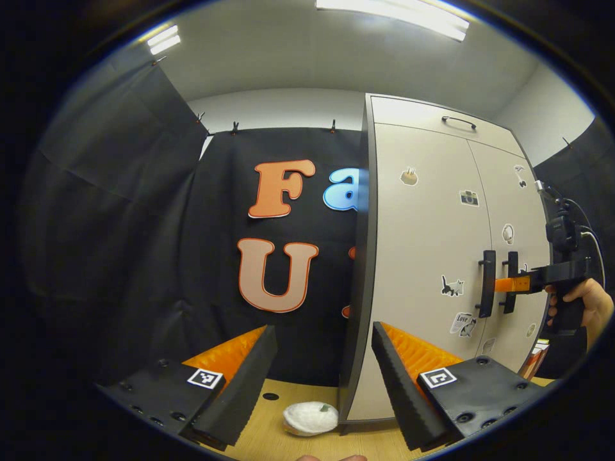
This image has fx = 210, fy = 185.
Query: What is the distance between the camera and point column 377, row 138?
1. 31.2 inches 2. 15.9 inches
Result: 2
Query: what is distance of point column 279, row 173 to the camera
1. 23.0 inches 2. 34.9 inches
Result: 2
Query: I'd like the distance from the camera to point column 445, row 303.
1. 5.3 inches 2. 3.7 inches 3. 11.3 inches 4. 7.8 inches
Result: 3
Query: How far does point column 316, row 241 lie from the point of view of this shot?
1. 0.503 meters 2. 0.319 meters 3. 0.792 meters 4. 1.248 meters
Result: 3
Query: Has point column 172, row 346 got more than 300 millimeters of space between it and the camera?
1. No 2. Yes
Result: 2
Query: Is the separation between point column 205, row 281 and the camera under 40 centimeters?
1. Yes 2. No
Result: 2
